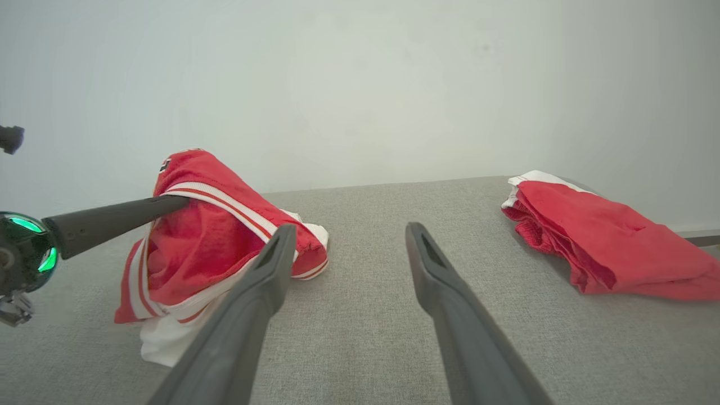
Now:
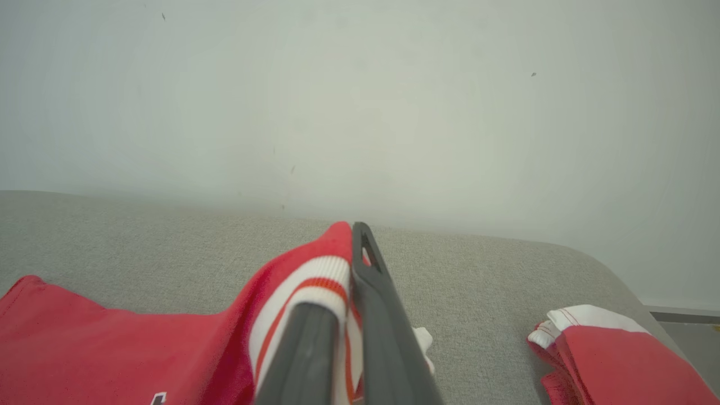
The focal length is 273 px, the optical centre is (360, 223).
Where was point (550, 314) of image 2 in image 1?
[510, 180]
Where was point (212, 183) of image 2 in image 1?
[249, 179]
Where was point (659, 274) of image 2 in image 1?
[643, 203]
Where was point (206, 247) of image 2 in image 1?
hidden
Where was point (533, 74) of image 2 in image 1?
[487, 49]
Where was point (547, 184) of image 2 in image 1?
[520, 136]
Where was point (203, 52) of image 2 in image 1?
[237, 74]
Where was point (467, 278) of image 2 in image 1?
[458, 195]
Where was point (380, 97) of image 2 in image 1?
[374, 87]
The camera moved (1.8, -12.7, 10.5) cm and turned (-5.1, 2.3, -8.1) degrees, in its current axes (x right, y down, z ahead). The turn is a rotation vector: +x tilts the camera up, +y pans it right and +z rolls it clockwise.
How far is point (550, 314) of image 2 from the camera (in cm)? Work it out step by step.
Same point in image 1: (510, 180)
Lens distortion: small
With the camera's turn undone = (510, 180) rotated by (5.1, -2.3, 8.1) degrees = (504, 177)
Disparity in y = 177 − 314 = -137 px
Pixels from centre = 177 − 223 = -46 px
Depth = (focal length × move down − pixels from centre × move ahead) ÷ disparity = (273 × (-12.7) − (-46) × 10.5) ÷ (-137) = (-3467.1 − (-483)) ÷ (-137) = -2984.1 ÷ (-137) = 21.8 cm
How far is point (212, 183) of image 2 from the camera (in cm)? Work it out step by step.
Same point in image 1: (249, 179)
Lens distortion: small
With the camera's turn undone = (249, 179) rotated by (5.1, -2.3, 8.1) degrees = (243, 136)
Disparity in y = 136 − 183 = -47 px
Pixels from centre = 136 − 223 = -87 px
Depth = (focal length × move down − pixels from centre × move ahead) ÷ disparity = (273 × (-12.7) − (-87) × 10.5) ÷ (-47) = (-3467.1 − (-913.5)) ÷ (-47) = -2553.6 ÷ (-47) = 54.3 cm
